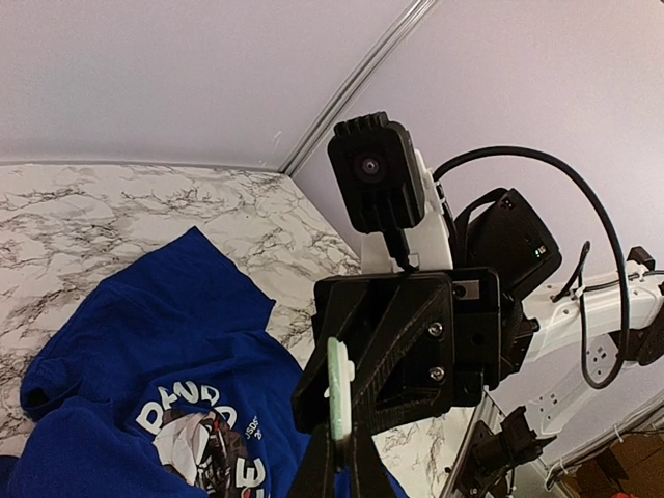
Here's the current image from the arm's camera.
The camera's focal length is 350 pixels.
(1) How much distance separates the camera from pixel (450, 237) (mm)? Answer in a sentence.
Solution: In camera coordinates, pixel (450, 237) has a depth of 196 millimetres.
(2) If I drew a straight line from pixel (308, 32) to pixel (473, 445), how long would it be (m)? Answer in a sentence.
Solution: Pixel (308, 32) and pixel (473, 445) are 0.822 metres apart.
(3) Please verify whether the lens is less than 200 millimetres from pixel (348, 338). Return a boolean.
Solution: True
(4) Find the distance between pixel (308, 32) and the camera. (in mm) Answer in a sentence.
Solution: Pixel (308, 32) appears at a camera distance of 574 millimetres.
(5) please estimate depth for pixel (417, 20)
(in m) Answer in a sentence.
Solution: From where the picture was taken, pixel (417, 20) is about 0.680 metres away.
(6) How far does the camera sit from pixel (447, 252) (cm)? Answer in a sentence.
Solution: From where the picture was taken, pixel (447, 252) is about 17.7 centimetres away.
